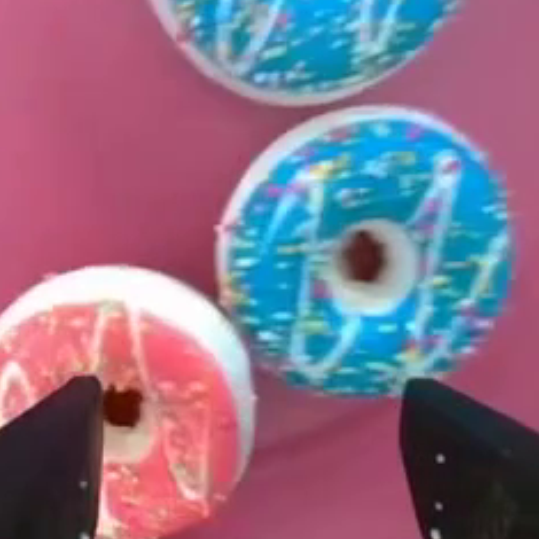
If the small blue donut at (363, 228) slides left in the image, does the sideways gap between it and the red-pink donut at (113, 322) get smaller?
Yes
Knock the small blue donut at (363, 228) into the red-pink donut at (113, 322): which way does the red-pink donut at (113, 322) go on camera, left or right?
Left
